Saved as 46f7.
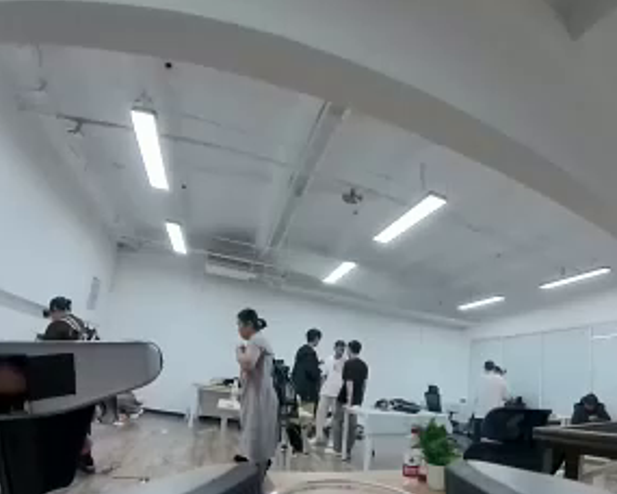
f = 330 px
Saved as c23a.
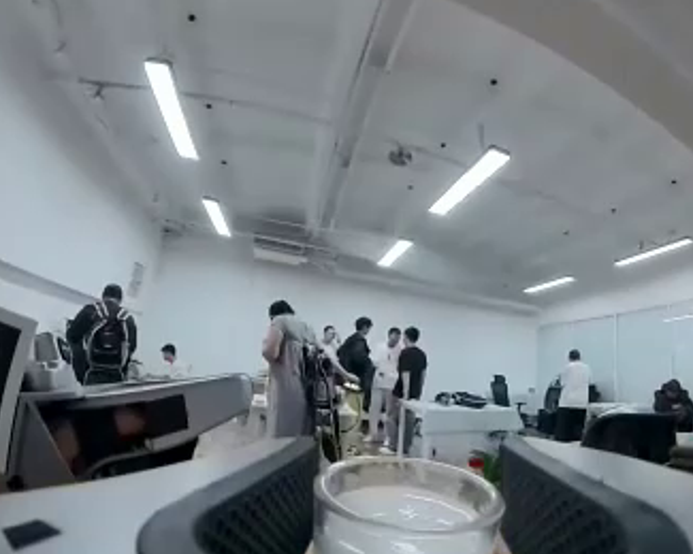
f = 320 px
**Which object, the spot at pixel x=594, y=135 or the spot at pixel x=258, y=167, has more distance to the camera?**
spot at pixel x=258, y=167

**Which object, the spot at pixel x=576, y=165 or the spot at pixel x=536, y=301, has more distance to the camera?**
spot at pixel x=536, y=301

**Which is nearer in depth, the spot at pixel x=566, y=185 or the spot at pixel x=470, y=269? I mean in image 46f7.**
spot at pixel x=566, y=185

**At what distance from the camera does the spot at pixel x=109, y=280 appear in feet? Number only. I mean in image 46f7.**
20

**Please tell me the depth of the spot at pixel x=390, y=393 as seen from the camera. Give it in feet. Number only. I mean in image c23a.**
14

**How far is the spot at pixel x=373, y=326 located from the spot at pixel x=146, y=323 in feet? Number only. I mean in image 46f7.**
15

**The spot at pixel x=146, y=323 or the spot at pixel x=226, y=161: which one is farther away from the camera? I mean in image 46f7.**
spot at pixel x=146, y=323

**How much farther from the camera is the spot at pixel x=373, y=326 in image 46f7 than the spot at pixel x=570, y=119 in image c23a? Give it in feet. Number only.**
13

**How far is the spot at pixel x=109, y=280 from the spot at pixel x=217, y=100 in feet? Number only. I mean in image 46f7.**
15

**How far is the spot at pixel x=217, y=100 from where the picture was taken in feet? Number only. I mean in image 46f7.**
10

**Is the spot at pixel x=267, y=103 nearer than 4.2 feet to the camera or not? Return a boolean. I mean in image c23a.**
false

